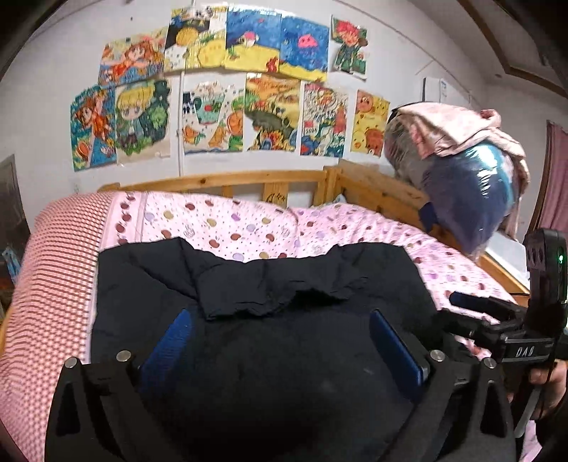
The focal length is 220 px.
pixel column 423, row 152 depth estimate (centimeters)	47
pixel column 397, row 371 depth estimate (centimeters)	7
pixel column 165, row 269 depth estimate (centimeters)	24
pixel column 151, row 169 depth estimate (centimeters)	76
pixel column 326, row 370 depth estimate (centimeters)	16
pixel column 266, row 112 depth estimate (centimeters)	82
